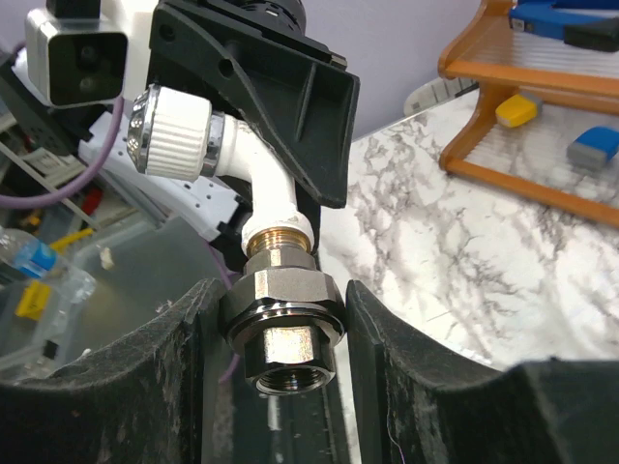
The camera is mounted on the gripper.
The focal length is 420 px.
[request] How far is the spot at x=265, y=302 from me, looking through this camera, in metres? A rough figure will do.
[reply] 0.12 m
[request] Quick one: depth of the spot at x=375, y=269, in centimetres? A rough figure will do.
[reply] 58 cm
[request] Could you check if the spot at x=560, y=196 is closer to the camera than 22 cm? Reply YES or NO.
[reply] NO
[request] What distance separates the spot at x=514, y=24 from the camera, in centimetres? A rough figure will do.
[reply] 52 cm
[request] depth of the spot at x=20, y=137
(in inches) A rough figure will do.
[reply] 88 in
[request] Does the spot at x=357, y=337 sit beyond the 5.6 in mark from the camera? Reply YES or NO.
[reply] NO
